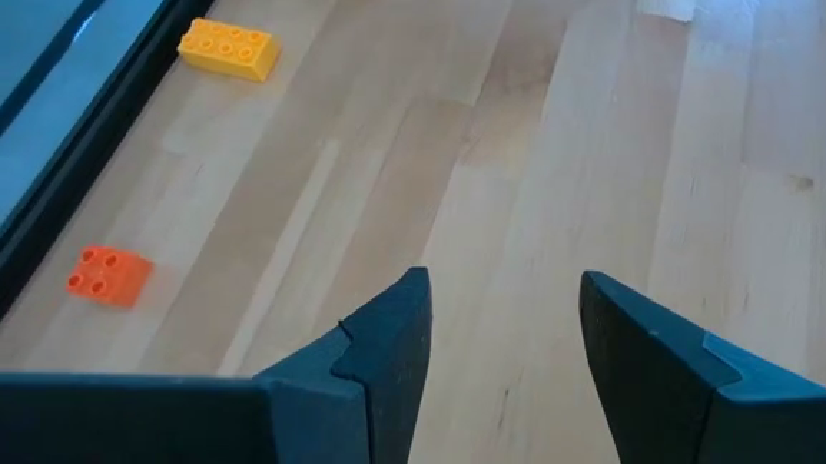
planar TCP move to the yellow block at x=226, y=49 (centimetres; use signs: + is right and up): [-18.9, +5.1]
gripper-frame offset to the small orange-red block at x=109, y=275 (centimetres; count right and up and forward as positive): [-22.7, -7.8, +15.4]
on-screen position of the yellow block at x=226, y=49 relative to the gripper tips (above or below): above
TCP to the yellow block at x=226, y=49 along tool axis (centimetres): 27.2
